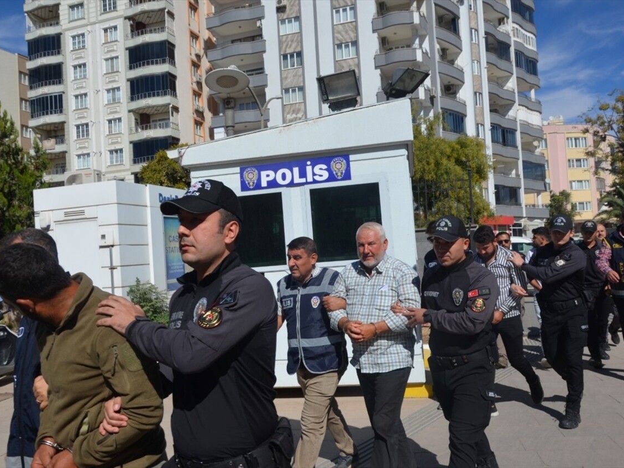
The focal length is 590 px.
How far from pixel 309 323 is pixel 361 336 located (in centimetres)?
76

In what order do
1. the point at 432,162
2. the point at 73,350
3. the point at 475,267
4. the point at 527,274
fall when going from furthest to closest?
the point at 432,162, the point at 527,274, the point at 475,267, the point at 73,350

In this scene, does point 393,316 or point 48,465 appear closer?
point 48,465

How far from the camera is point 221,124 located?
158 feet

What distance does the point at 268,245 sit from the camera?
6938 mm

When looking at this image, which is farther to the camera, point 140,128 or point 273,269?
point 140,128

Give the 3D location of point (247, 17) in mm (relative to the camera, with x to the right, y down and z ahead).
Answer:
(-5024, -16815, 45448)

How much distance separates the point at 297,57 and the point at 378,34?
638 cm

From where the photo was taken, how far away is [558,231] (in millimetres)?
5989

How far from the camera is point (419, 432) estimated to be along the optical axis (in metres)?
5.85

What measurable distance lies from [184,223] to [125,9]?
173ft

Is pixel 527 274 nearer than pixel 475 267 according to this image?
No

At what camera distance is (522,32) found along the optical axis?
56.7m

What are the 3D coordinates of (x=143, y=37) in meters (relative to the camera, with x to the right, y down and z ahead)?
(-13.90, -16.28, 48.22)

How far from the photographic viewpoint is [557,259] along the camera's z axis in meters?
6.04

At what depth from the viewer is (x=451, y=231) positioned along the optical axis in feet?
13.5

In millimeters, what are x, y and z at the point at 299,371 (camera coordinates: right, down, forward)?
(-100, 1129, 4815)

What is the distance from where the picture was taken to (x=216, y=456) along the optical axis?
2208 millimetres

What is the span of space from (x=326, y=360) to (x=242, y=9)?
45.0 m

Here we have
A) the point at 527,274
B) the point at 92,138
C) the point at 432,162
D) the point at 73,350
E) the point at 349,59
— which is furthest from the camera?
the point at 92,138

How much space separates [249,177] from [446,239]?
3397 mm

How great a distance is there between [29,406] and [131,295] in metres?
7.95

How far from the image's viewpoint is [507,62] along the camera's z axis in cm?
5193
